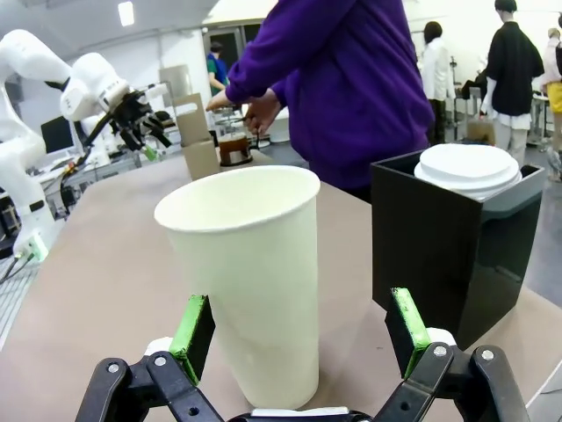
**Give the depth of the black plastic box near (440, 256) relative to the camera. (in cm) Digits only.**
20.5

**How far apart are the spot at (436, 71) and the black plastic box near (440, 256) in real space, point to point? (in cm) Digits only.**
382.5

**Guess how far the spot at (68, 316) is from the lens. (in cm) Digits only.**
34.6

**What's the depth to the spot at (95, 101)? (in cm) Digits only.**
67.2

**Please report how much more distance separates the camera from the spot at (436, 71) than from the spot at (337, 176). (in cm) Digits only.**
245.4

